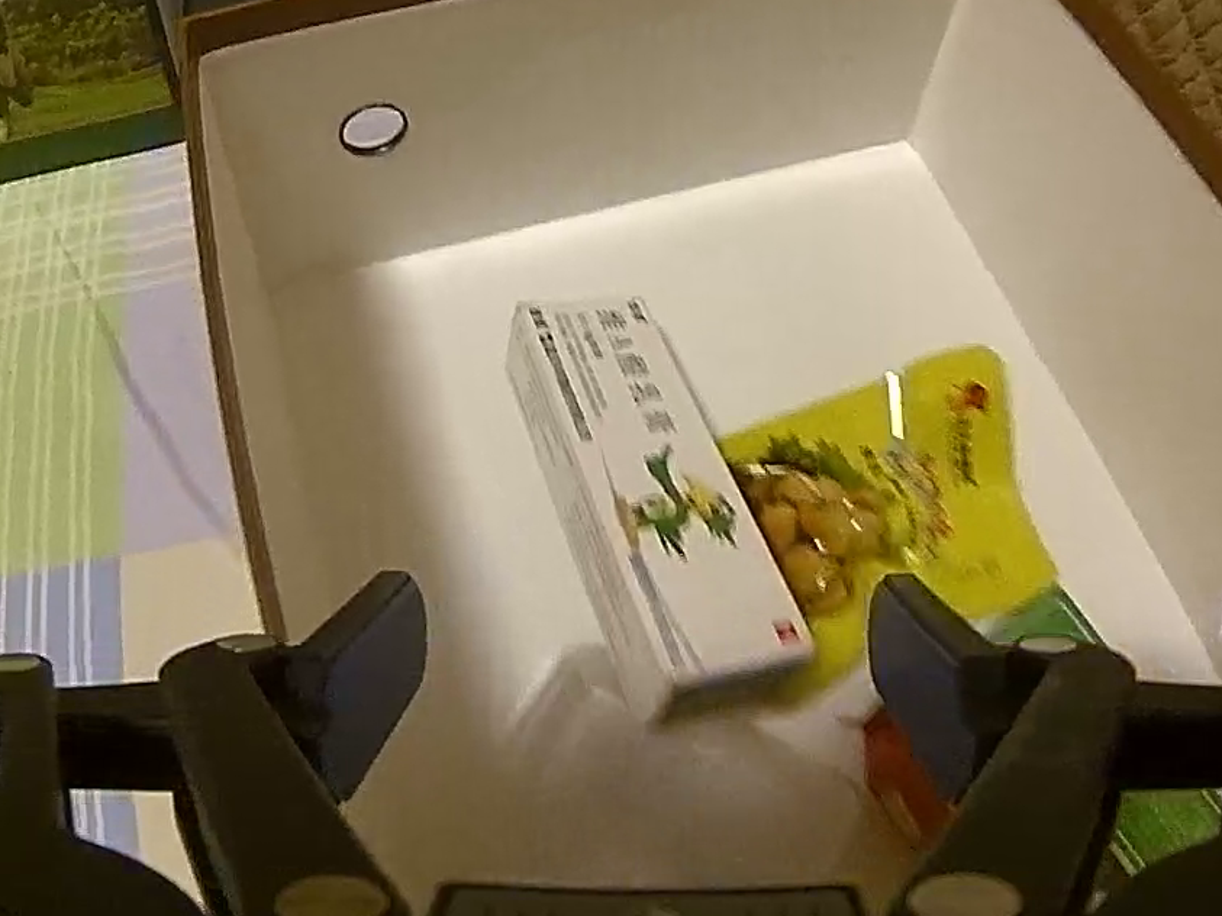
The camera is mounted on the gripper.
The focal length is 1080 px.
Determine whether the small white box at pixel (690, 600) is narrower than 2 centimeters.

Nope

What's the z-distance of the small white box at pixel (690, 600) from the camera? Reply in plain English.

Along the camera's viewing axis, the small white box at pixel (690, 600) is 0.244 meters out.

